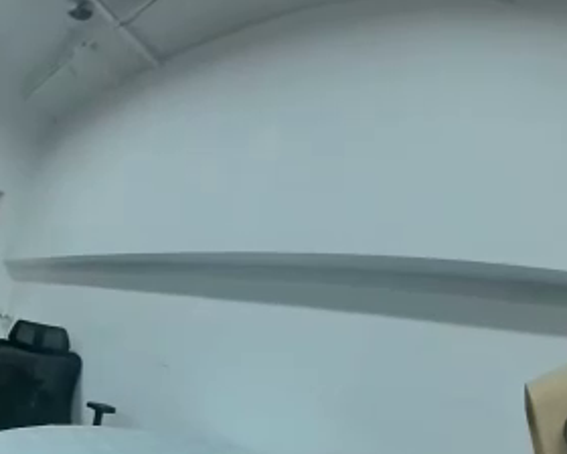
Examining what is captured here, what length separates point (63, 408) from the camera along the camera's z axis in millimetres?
1155

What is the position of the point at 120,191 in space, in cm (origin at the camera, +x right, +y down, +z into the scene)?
(-91.2, -23.9, 164.3)

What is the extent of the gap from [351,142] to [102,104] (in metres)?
2.218

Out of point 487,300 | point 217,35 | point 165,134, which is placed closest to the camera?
point 487,300

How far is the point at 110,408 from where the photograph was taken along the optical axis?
3.376ft

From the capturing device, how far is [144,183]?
1.568 meters

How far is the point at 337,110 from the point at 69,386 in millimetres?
1876

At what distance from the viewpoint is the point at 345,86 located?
1.346m

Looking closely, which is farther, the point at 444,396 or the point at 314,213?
the point at 314,213

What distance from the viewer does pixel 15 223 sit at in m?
2.250

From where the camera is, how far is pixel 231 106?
1567 mm

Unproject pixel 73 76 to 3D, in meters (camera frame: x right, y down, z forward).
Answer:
(-1.707, -1.402, 2.295)

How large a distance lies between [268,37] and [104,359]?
2.035m

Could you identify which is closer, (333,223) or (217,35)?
(333,223)

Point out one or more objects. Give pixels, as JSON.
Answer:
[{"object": "container", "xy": [557, 436]}]

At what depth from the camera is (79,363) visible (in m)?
1.367

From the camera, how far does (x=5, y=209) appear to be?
2.285 m

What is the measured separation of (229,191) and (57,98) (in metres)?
2.516
